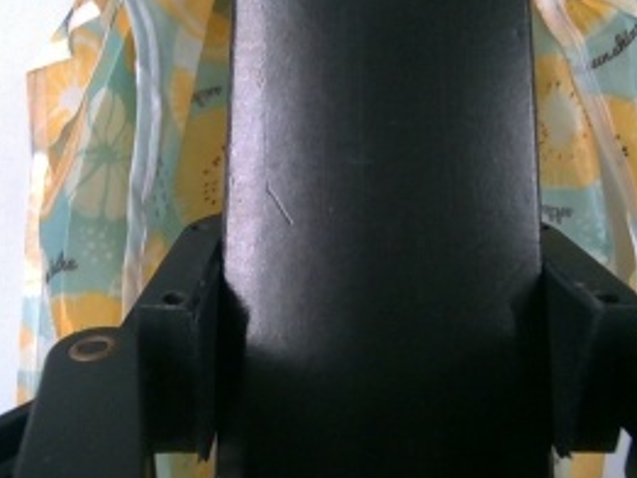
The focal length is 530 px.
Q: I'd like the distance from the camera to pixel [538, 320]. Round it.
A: 3 in
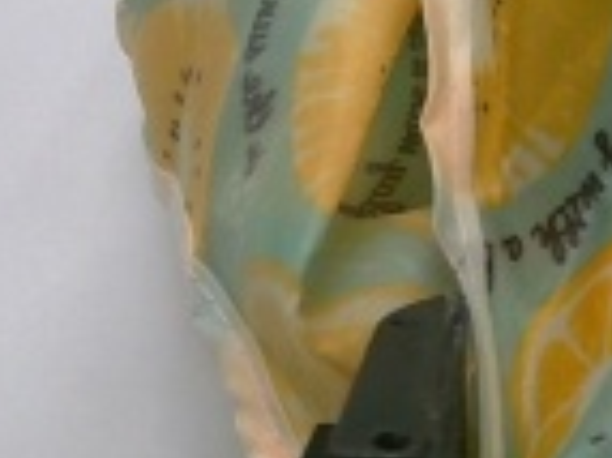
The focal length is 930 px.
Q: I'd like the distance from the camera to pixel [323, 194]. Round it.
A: 4 in
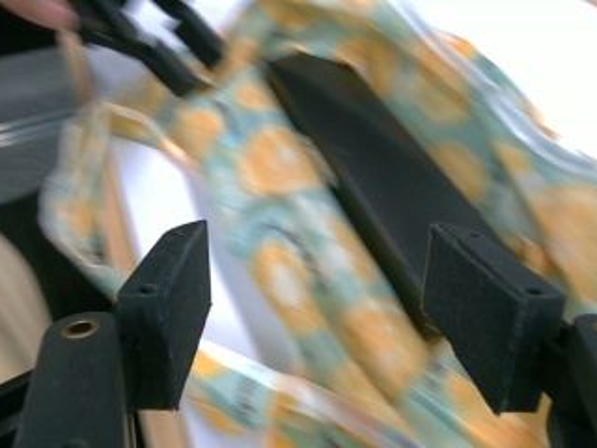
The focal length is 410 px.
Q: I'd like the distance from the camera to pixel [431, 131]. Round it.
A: 9 in
